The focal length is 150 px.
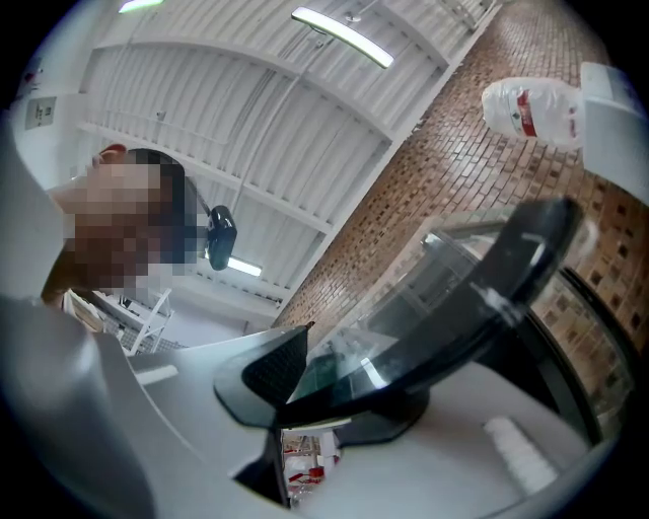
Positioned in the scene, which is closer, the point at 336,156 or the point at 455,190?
the point at 455,190

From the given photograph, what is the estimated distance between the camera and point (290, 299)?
2515 mm

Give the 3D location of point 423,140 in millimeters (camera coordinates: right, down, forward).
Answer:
(914, -1078, 1080)

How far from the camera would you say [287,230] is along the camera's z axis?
2292mm

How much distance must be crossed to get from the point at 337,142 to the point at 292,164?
0.637 metres

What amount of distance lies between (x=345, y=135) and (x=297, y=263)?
2.078m

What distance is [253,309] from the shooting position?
2.682 meters

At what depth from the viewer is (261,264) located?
257.2cm

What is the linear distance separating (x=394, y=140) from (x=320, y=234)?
5.489 ft

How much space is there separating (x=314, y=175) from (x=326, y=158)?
0.268 meters

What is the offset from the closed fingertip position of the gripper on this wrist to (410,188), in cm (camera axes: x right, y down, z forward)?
(68.2, -59.4, 96.4)

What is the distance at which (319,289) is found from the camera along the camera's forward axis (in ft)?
5.713

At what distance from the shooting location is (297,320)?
1.933 metres

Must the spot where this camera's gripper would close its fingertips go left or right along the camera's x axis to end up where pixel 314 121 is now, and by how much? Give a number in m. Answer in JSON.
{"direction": "left", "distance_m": 0.119}

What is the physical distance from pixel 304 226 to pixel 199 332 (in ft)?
13.441

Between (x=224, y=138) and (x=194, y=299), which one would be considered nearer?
(x=224, y=138)

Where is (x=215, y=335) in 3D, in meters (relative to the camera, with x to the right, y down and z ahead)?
(-3.035, 2.193, 3.427)

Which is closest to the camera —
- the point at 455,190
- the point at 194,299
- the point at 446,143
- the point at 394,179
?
the point at 455,190

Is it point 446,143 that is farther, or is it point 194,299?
point 194,299

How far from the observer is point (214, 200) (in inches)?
72.32

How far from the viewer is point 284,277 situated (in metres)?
2.800

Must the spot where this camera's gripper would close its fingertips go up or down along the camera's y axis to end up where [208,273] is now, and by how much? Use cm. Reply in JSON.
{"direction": "down", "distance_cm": 27.0}

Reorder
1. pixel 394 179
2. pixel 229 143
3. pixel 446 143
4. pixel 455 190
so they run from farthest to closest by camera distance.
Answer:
1. pixel 229 143
2. pixel 394 179
3. pixel 446 143
4. pixel 455 190

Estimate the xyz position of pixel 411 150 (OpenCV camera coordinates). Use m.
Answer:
(0.830, -1.020, 1.194)

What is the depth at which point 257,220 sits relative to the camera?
6.964 feet

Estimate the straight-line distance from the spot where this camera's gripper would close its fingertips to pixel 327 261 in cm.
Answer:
176.5

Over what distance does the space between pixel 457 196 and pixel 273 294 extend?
315.9 cm
